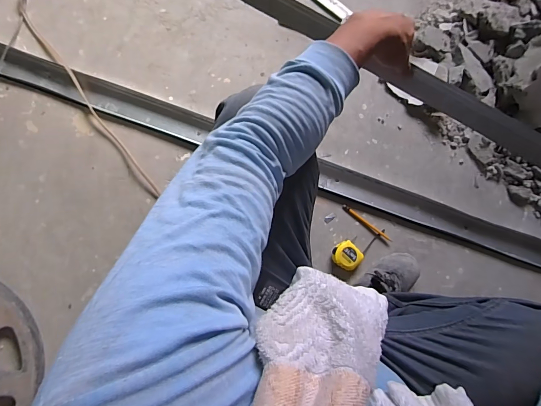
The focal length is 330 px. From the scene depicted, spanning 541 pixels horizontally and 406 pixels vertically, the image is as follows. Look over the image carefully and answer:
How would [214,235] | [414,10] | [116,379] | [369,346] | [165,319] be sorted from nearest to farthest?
[116,379], [165,319], [369,346], [214,235], [414,10]

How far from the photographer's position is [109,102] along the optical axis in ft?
2.782

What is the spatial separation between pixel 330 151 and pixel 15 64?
0.819 metres

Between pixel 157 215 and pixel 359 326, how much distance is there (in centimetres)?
17.7

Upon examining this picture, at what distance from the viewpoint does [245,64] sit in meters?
0.886

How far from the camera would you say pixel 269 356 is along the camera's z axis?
7.75 inches

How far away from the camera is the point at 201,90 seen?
2.848 ft

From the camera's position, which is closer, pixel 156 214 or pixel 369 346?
pixel 369 346

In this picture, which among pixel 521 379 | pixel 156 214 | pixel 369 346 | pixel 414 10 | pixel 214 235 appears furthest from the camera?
pixel 414 10

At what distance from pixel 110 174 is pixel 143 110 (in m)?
0.185

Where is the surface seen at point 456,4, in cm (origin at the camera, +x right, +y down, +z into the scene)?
(53.2, -56.9, 94.6)

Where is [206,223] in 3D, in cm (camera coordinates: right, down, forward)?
(-4.9, 1.6, 25.3)

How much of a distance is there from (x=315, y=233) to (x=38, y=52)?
834 mm

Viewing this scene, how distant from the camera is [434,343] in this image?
1.616 feet

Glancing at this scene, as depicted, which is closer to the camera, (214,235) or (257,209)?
(214,235)

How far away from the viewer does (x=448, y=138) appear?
0.933 meters

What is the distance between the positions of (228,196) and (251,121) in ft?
0.331

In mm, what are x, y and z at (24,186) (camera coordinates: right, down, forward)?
(-596, -40, 804)

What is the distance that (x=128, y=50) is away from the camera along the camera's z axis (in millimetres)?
857

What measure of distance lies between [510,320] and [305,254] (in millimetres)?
297

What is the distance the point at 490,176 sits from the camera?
94.2 cm

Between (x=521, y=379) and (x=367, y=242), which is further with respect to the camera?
(x=367, y=242)

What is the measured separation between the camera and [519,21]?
35.63 inches
